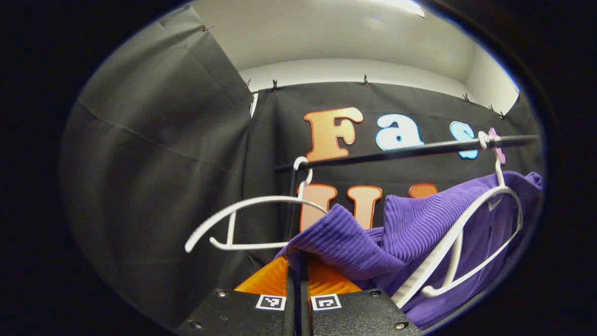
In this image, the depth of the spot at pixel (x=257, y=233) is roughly 65.5 cm.
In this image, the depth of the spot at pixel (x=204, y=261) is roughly 40.5 cm.
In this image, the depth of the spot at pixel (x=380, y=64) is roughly 142.0 cm.
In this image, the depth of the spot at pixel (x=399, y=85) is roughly 76.4 cm.
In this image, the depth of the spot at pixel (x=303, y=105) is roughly 88.2 cm.
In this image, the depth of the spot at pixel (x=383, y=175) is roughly 57.4 cm.
